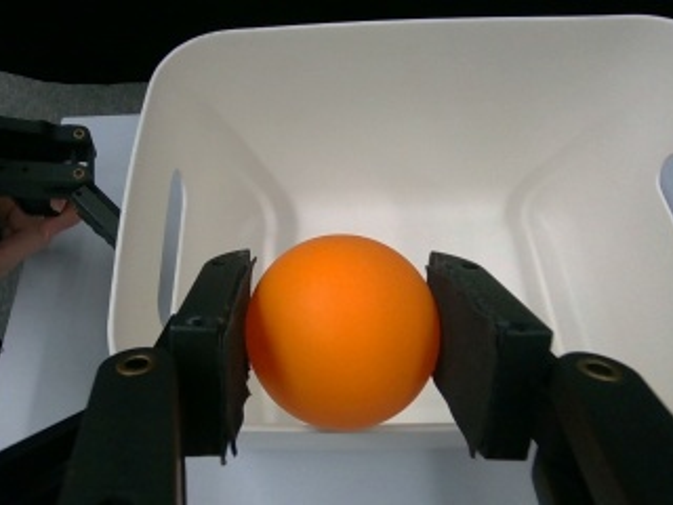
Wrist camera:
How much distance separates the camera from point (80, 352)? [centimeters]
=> That's 28.6 cm.
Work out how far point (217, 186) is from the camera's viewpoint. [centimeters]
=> The depth is 26.7 cm.
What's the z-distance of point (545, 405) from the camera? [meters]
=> Maybe 0.073 m.
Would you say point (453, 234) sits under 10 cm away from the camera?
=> No
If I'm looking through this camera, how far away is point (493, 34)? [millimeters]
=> 236 mm, roughly.
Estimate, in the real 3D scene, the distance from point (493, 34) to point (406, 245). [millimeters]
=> It comes to 148 mm.
